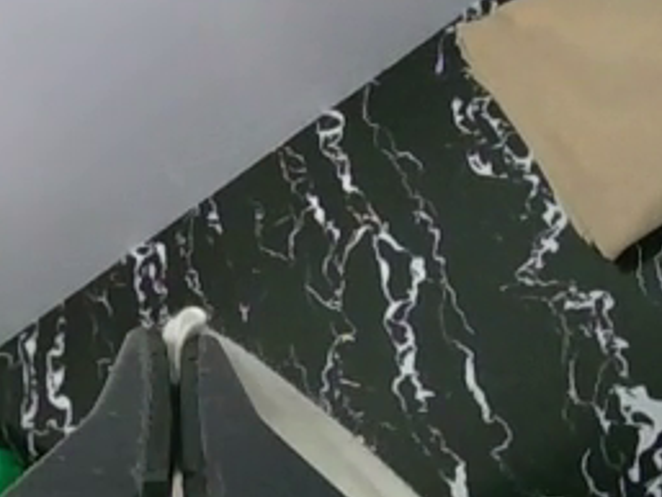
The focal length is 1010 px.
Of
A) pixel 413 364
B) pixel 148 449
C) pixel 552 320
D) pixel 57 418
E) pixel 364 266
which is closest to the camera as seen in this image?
pixel 148 449

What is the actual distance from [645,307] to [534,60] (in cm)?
19.3

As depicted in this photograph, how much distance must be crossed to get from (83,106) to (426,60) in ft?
0.91

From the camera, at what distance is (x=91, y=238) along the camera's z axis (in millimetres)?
915

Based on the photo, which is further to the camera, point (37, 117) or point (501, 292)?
point (37, 117)

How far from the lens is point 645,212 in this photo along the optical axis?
0.65 metres

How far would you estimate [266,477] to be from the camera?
9.1cm

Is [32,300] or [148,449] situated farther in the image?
[32,300]

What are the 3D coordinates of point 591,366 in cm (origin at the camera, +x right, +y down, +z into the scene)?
(15.9, 7.3, 65.7)

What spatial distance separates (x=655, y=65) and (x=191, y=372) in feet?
2.02

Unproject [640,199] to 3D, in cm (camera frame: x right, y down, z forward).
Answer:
(18.9, -3.1, 65.5)

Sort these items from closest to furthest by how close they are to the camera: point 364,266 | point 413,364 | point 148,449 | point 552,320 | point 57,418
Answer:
point 148,449, point 552,320, point 413,364, point 364,266, point 57,418

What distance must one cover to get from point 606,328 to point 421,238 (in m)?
0.16

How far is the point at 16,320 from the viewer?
0.98m

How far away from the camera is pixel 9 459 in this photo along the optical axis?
2.826 ft

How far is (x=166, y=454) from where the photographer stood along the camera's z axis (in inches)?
3.81

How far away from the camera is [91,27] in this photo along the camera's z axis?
2.375ft

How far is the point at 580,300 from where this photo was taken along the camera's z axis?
0.68 m

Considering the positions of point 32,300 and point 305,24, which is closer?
point 305,24

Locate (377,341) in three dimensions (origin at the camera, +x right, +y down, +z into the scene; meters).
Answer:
(0.032, 0.068, 0.753)

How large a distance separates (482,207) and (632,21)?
0.522ft

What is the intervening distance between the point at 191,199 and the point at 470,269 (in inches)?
11.53

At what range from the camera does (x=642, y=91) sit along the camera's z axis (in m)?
0.68
